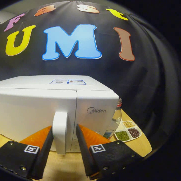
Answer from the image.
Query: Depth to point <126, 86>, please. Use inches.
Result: It's 20.5in away.
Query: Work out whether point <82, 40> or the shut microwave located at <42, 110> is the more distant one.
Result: Point <82, 40> is more distant.
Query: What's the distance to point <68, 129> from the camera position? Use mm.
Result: Roughly 126mm.
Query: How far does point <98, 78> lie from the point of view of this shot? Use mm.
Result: It's about 484mm away.
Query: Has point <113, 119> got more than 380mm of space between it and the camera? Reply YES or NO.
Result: NO
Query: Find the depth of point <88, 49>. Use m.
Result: Maybe 0.427m.
